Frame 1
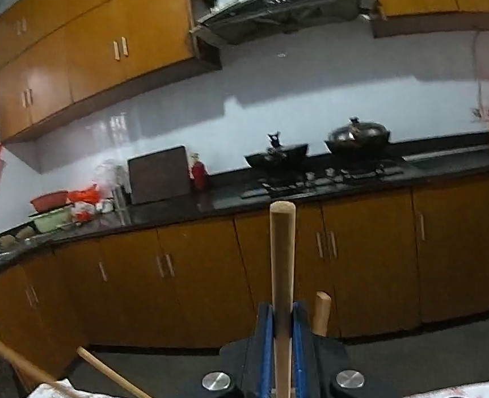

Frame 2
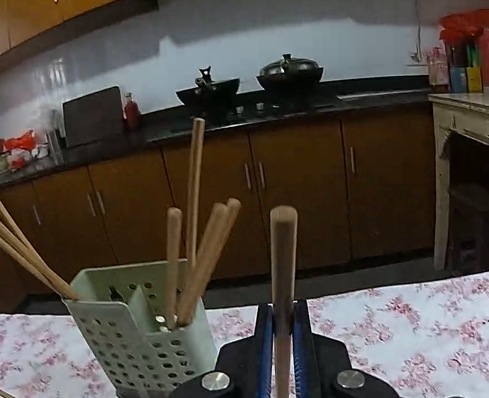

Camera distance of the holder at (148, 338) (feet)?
1.0 feet
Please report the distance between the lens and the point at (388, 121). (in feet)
4.5 feet
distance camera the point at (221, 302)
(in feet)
5.2 feet
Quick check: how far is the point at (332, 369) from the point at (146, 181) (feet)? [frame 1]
7.2 feet
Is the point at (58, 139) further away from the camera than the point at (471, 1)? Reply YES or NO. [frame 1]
YES
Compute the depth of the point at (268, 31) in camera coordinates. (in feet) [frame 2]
5.9 feet
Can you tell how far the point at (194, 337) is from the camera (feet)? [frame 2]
1.0 feet
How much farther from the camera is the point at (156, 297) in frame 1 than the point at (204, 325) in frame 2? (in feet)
4.5 feet
